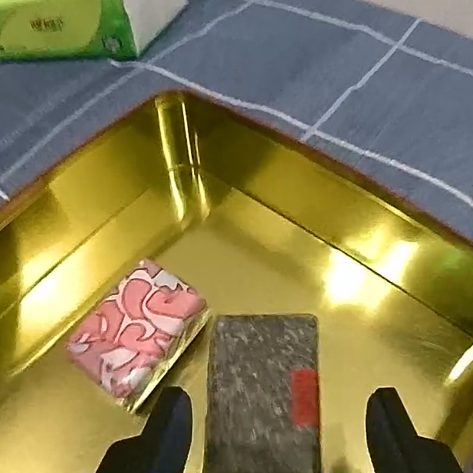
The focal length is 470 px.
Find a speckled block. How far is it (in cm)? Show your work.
Position in the image: (264, 448)
Edges: (208, 407), (318, 407)
Span in the image = 318 − 208 = 110 px
True span ≈ 3.4 cm
Depth = focal length × true span / span in the image = 470 × 3.4 / 110 = 14.5 cm
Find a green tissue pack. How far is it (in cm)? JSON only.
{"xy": [103, 1], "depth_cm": 24.9}
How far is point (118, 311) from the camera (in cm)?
15.8
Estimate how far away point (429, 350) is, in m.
0.178
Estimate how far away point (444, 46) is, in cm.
30.5
